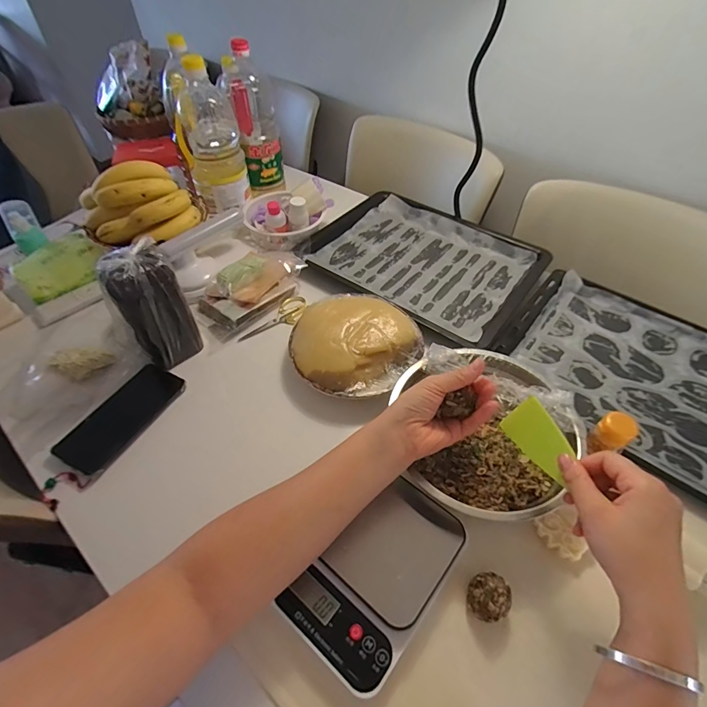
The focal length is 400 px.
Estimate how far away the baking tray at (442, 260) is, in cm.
74.6
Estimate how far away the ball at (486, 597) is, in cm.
38.8
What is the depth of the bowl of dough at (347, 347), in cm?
58.8
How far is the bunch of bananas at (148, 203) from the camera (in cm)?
68.8
